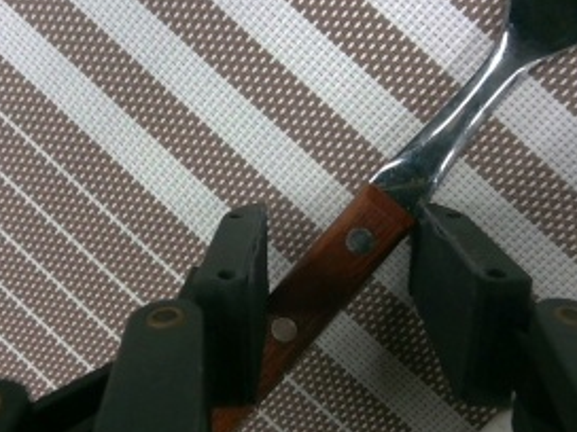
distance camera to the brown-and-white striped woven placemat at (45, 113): 12.2 centimetres.
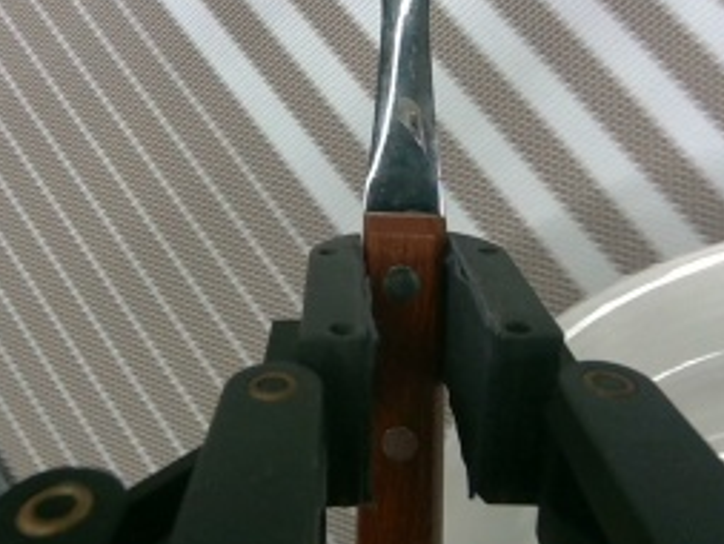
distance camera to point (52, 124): 22.2 centimetres.
